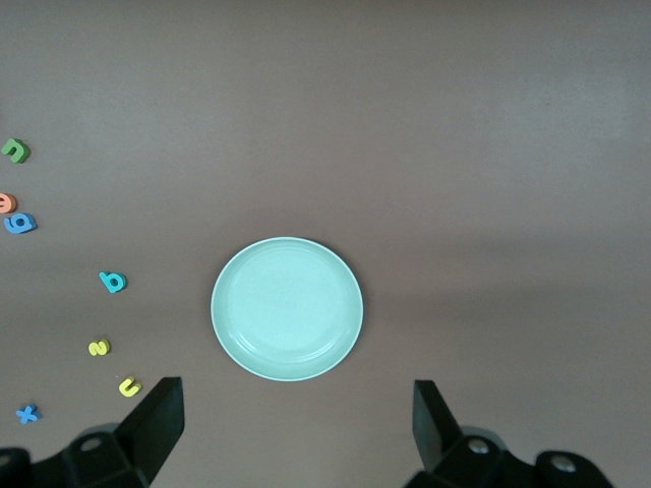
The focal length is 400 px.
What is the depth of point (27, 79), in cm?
48.2
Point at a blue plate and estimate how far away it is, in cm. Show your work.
Location: (286, 305)
Endpoints: (211, 309), (362, 309)
Span in the image = 362 - 211 = 151 px
True span ≈ 19.8 cm
Distance = focal length * true span / span in the image = 400 * 19.8 / 151 = 52.5 cm
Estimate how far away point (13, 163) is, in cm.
50.1
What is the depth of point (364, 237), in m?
0.519
